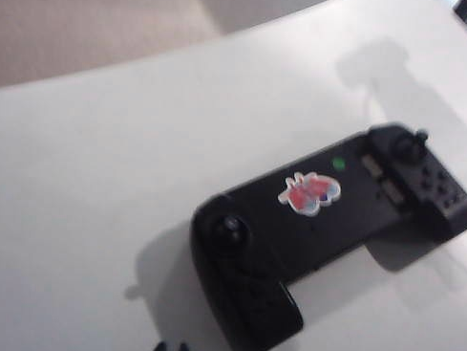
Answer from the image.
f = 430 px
The span of the reddish sticker from edge to edge is 0.04 meters.
